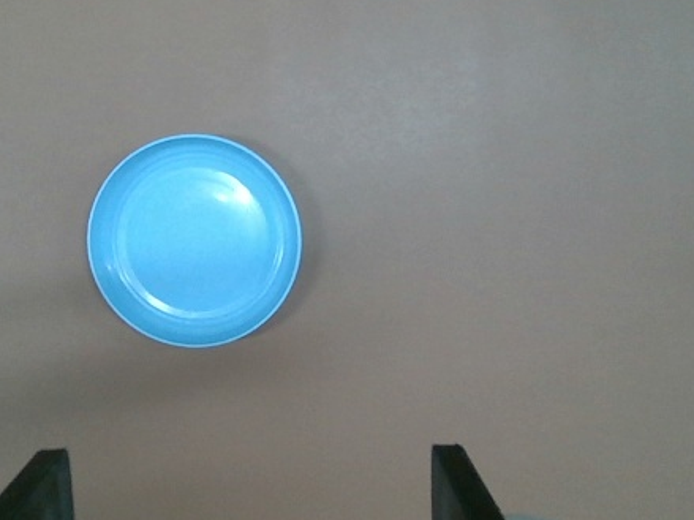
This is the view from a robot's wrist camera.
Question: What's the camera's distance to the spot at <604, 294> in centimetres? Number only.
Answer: 62.0

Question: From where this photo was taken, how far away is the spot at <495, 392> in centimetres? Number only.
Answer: 62.3

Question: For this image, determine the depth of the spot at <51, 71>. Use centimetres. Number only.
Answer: 54.5

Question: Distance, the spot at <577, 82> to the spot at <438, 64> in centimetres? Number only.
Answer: 13.4

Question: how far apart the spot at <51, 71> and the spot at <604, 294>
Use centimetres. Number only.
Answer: 57.4

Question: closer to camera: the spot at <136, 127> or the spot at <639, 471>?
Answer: spot at <136, 127>

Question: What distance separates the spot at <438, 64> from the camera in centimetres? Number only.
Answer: 57.8

